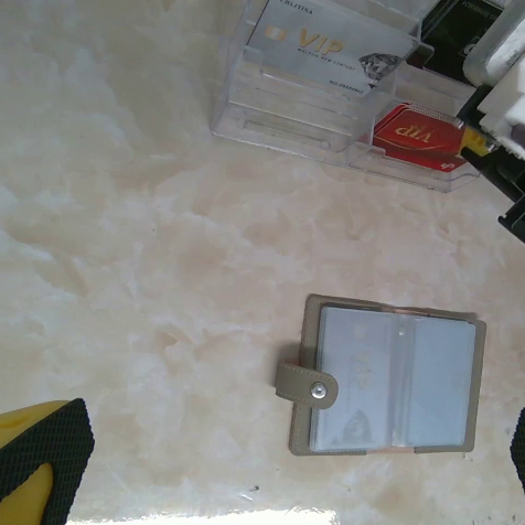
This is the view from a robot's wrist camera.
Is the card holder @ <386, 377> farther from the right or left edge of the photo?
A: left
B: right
A

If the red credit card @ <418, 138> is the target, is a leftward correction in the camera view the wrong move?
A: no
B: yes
B

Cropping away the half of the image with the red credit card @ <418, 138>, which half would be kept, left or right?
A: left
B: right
A

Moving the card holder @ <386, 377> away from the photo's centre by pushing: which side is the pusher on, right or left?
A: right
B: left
B

